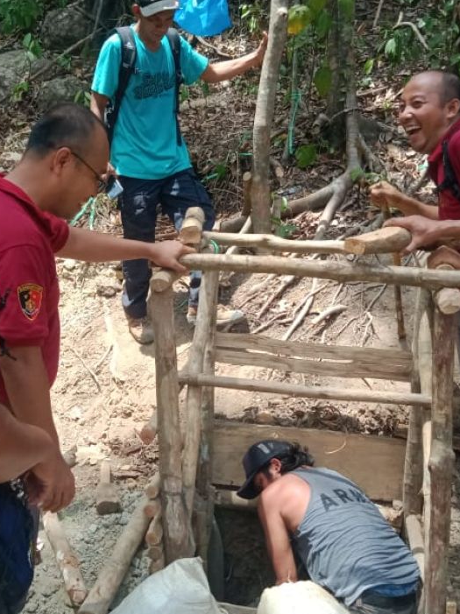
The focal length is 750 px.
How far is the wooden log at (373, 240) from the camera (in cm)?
244.9
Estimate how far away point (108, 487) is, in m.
3.578
